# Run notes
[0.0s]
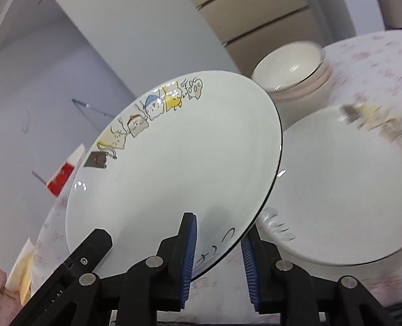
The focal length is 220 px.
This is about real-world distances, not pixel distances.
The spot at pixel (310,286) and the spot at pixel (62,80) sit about 3.341 m from each other.
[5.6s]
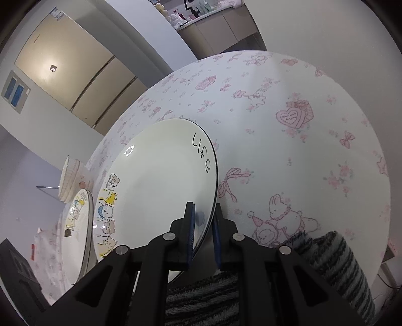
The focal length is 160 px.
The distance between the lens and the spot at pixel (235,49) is 1.431 m.
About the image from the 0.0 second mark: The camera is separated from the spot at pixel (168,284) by 0.071 m.
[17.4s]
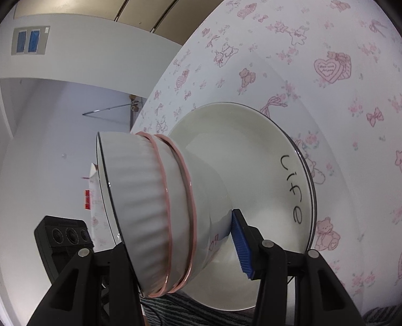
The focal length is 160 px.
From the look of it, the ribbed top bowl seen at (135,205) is 0.066 m from the camera.
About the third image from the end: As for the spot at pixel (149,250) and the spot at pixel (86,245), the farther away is the spot at pixel (149,250).
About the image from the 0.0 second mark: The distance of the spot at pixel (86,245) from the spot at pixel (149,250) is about 0.049 m.
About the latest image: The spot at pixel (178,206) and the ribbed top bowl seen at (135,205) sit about 0.022 m from each other.
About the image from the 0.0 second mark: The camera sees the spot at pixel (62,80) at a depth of 2.478 m.
